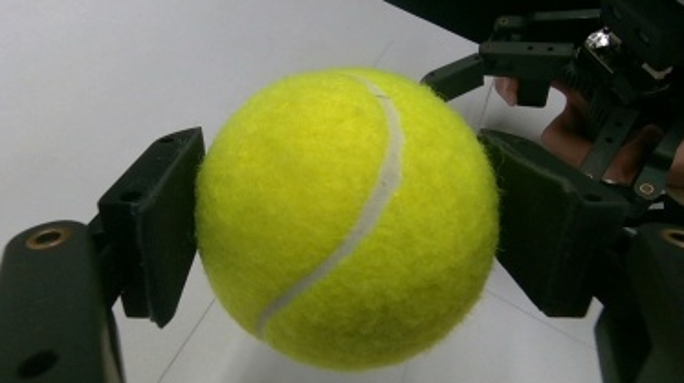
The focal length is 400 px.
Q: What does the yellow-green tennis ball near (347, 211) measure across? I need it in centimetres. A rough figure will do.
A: 6 cm
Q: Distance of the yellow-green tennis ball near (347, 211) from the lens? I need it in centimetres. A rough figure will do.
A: 7 cm
